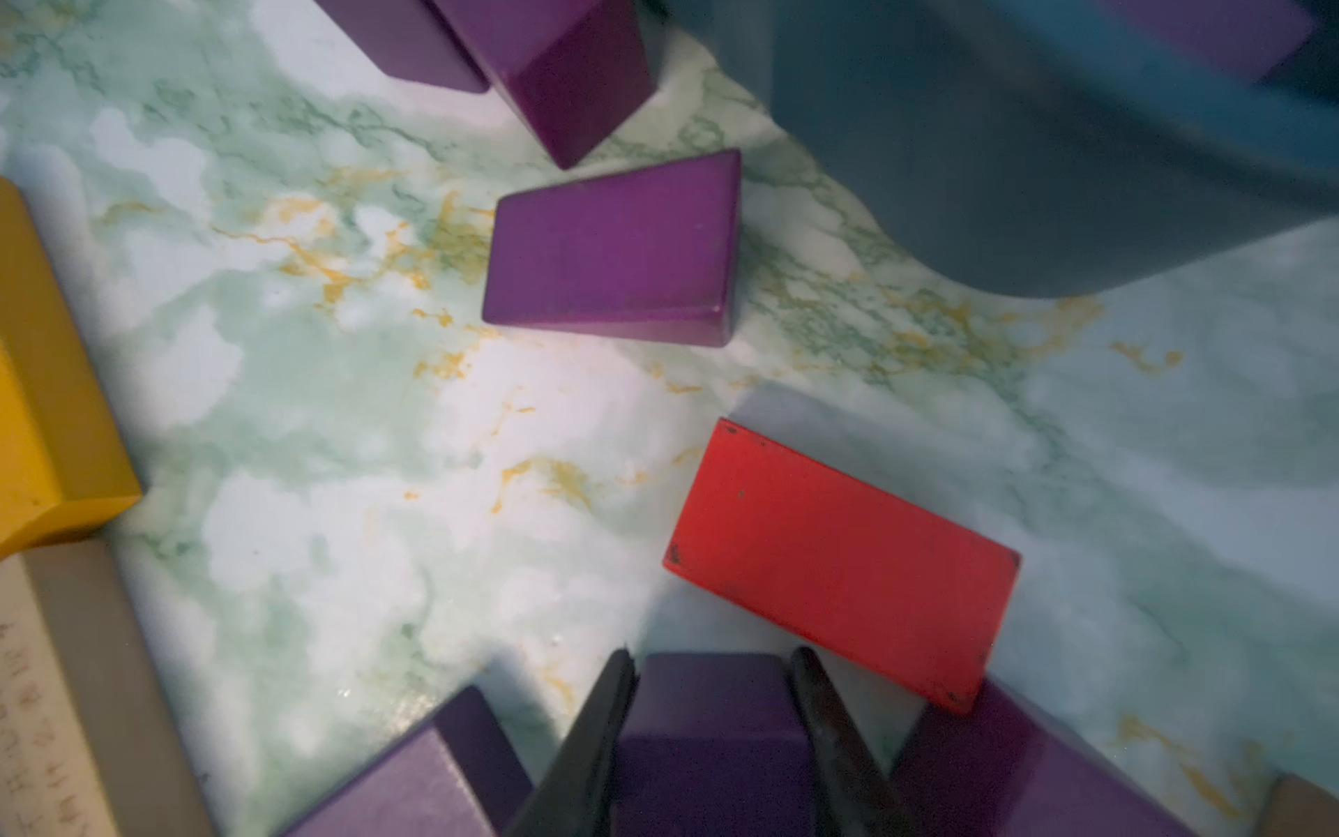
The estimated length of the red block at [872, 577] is 0.061 m.
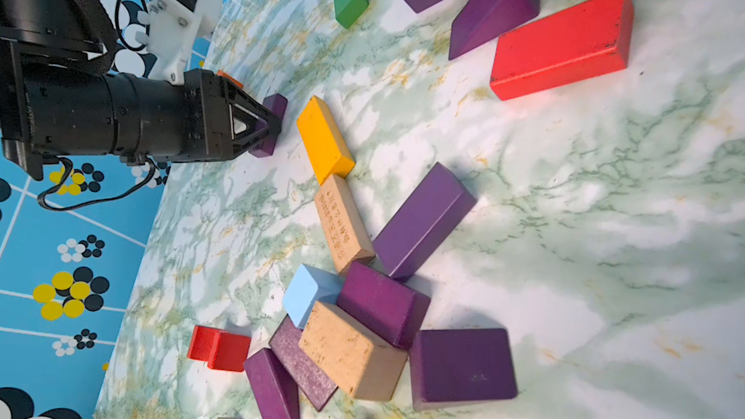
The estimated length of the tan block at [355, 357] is 0.060 m.
